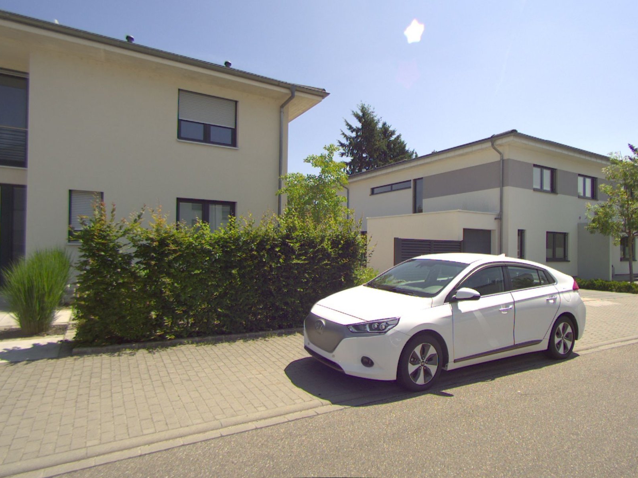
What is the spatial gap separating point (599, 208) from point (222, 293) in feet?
62.6

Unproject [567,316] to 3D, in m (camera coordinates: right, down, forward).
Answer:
(3.63, 1.09, 5.58)

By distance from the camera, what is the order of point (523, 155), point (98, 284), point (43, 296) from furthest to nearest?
point (523, 155) → point (43, 296) → point (98, 284)

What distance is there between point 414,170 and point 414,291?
752 inches

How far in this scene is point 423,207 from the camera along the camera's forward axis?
22.0m

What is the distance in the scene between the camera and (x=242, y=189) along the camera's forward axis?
38.2 ft

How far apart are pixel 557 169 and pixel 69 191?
20.8m

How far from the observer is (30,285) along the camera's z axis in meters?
6.36

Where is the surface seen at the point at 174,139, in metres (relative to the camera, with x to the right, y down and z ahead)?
(-3.86, -2.57, 10.74)

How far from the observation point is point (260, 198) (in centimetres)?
1189

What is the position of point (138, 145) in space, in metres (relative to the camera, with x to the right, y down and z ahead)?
(-4.62, -2.30, 10.31)

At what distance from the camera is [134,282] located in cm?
610

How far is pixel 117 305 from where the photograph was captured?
5962 mm

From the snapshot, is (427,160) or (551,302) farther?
(427,160)

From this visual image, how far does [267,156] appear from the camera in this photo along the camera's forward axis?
39.2 feet

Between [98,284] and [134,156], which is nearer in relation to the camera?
[98,284]

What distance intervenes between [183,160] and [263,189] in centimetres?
235

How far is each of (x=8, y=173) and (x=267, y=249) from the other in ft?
24.3

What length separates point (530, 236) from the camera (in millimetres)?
18326

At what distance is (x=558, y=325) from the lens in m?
5.52

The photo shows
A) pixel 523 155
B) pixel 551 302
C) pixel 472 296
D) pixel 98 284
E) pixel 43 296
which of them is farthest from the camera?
pixel 523 155

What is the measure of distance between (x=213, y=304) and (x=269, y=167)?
6299mm

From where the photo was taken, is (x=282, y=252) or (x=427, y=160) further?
(x=427, y=160)
